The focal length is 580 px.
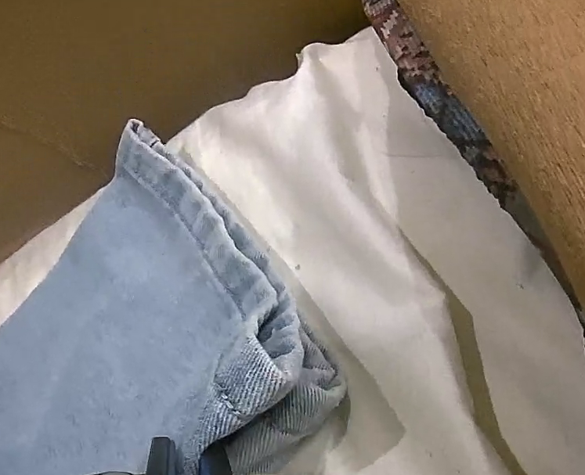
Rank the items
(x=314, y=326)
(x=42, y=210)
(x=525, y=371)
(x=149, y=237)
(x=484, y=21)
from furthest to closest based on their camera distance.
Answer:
(x=42, y=210), (x=149, y=237), (x=314, y=326), (x=525, y=371), (x=484, y=21)

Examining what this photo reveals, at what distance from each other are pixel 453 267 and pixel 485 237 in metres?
0.01

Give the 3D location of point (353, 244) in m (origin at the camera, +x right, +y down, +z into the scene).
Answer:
(0.022, 0.002, 0.209)

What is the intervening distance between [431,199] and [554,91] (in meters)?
0.13

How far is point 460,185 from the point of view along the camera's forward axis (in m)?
0.20

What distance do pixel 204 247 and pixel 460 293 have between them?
11.2 cm

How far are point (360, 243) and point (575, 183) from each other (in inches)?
5.30

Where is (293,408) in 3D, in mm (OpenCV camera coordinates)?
(1, 48, 159)

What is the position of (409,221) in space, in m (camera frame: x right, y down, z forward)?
(0.042, -0.006, 0.204)

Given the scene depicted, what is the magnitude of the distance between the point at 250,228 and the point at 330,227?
0.143 feet

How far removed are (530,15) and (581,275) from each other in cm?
4.5

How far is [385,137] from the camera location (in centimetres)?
22.9

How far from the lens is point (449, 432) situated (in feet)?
0.53

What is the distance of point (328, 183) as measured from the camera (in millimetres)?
223

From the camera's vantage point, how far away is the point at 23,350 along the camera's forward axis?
294mm

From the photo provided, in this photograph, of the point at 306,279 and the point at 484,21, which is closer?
the point at 484,21

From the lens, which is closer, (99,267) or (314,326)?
(314,326)

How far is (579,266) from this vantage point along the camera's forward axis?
0.236 ft

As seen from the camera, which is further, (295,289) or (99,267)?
(99,267)

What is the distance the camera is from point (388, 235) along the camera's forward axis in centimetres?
20.1

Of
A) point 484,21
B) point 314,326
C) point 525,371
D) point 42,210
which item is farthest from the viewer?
point 42,210

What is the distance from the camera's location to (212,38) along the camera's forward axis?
11.16 inches

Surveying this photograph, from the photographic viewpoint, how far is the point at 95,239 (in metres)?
0.29
